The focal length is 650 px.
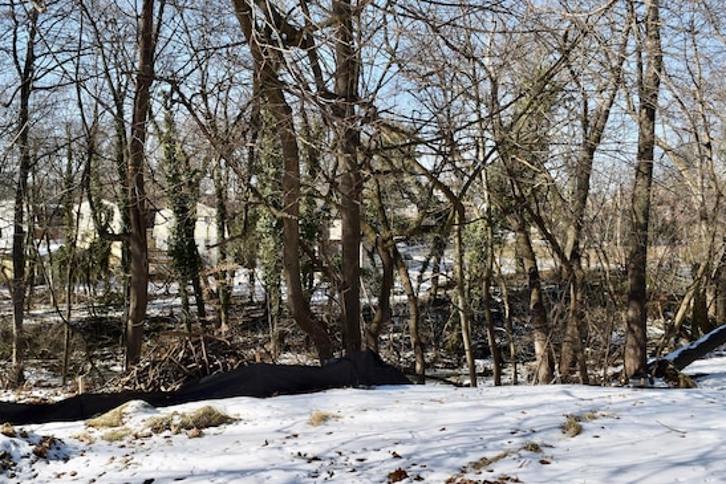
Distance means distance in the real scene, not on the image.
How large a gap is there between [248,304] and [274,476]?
1937 centimetres

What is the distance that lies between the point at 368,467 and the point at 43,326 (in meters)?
18.9

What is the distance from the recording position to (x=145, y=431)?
436cm

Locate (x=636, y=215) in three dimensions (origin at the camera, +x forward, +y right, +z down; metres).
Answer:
(9.67, 4.00, -0.39)

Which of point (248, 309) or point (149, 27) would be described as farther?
point (248, 309)

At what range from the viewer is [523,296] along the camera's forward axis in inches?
815

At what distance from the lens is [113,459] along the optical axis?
12.7 ft

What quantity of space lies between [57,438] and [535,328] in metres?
8.18

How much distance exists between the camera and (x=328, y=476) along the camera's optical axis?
11.3 ft

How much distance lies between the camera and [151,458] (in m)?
3.83

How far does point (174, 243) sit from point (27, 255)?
15.8 ft

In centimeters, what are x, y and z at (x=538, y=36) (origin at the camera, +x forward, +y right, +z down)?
(623, 165, -194)

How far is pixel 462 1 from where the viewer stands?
6.36m

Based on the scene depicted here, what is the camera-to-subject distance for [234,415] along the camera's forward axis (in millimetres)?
4640

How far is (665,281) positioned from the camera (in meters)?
14.1

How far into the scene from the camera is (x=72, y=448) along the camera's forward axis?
4.02 m

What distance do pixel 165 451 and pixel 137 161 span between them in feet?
22.2

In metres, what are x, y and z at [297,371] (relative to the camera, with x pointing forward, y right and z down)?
(5.67, -0.57, 1.14)

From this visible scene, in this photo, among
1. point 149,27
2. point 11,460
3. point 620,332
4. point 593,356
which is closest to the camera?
point 11,460

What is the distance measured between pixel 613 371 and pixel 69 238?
1495 cm

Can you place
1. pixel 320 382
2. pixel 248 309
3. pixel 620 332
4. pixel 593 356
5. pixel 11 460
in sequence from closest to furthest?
pixel 11 460 < pixel 320 382 < pixel 593 356 < pixel 620 332 < pixel 248 309

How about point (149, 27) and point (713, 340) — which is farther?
point (149, 27)

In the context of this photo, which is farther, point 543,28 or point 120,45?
point 120,45
